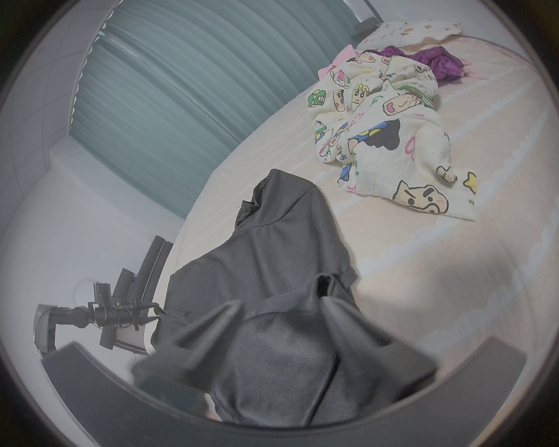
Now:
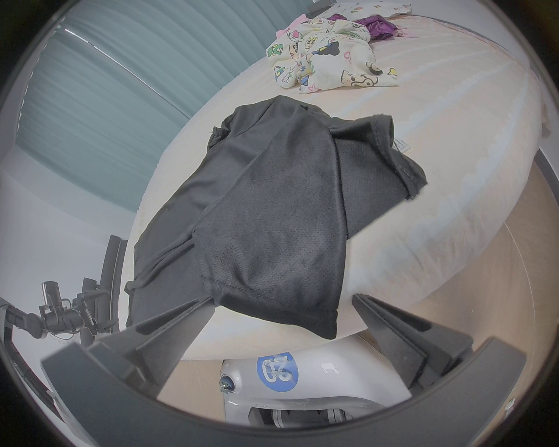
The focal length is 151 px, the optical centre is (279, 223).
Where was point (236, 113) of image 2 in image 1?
[269, 179]
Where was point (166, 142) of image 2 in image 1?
[216, 161]
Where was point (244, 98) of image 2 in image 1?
[282, 152]
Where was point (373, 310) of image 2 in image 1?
on the gripper
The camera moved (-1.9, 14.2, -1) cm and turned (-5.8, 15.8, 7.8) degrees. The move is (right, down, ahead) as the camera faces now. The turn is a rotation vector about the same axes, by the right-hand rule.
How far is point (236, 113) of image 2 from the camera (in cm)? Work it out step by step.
Match in image 1: (269, 179)
Lens distortion: too large to triangulate
Depth by eye ~ 30.1 cm
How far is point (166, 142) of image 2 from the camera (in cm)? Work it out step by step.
Match in image 1: (216, 161)
Lens distortion: too large to triangulate
Depth by eye ~ 130.6 cm
